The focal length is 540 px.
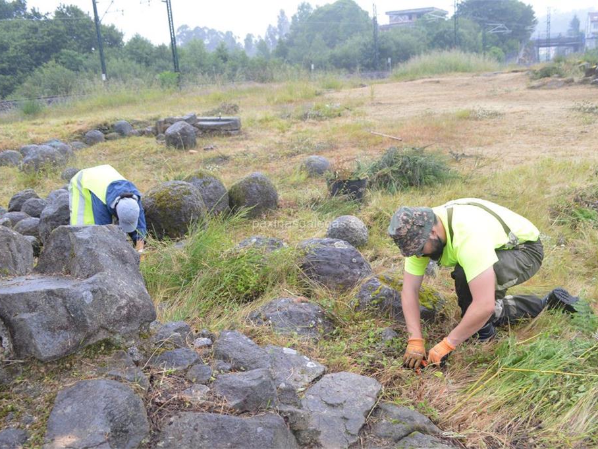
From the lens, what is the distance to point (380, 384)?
2967 millimetres

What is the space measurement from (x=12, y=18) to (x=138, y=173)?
2933cm

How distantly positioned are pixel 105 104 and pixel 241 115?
702cm

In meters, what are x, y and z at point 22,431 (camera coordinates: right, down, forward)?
(-1.04, 0.78, 2.03)

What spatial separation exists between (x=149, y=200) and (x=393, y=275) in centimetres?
283

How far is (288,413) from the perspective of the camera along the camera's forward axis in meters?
2.47

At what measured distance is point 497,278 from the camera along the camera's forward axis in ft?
10.9

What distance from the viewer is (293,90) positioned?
793 inches

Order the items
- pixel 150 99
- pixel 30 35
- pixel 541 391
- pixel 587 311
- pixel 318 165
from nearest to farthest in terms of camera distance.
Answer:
pixel 541 391
pixel 587 311
pixel 318 165
pixel 150 99
pixel 30 35

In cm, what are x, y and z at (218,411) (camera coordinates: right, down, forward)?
(-35, 82, 235)

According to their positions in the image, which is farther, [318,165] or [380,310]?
[318,165]

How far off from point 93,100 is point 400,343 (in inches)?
768

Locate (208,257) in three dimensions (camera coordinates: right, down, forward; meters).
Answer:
(-0.74, 0.27, 4.36)

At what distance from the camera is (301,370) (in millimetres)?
3014

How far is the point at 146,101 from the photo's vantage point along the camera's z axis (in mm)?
20746

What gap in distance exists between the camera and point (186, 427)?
2.19 m

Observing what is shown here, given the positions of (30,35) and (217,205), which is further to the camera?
(30,35)

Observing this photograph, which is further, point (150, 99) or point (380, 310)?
point (150, 99)

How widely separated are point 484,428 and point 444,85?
70.3 ft

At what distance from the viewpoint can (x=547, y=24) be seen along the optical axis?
5711 centimetres

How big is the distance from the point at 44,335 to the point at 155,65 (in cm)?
3793

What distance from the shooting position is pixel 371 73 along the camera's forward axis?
34861mm

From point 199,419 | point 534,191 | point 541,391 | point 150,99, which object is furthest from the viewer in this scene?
point 150,99
